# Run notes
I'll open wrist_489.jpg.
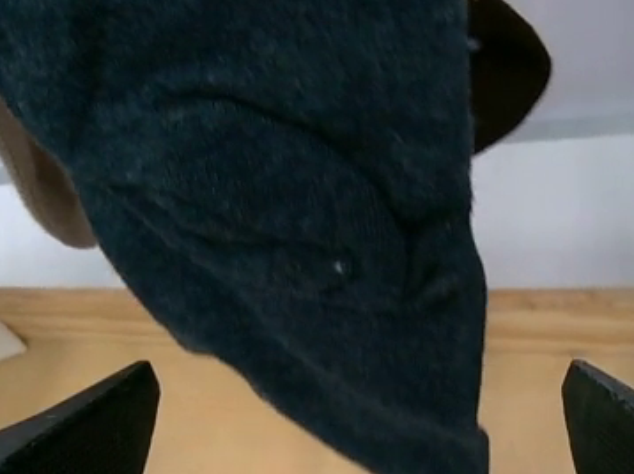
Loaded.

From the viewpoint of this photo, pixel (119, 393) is 0.131 m away.
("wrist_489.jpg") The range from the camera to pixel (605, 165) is 0.454 m.
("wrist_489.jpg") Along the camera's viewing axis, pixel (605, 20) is 0.431 m out.
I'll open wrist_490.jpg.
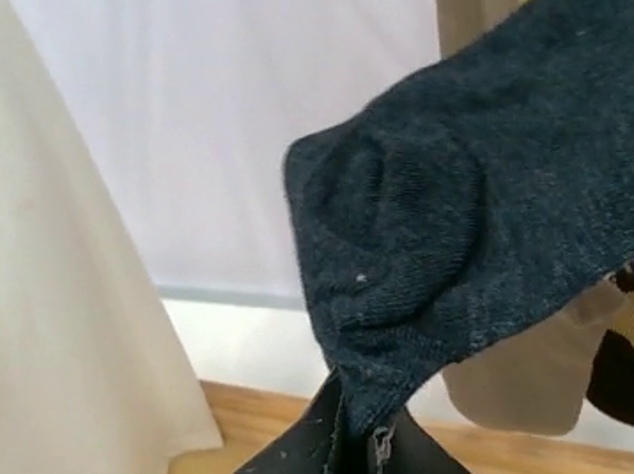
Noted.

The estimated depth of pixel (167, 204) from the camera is 0.684 m.
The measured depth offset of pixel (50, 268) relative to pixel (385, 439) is 0.291 m.
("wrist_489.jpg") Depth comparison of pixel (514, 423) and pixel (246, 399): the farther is pixel (246, 399).
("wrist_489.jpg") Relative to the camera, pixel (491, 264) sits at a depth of 0.435 m.
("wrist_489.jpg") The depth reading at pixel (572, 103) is 0.482 m.
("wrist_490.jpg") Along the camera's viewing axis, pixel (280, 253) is 0.667 m out.
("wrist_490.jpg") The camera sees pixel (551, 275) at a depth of 0.113 m.
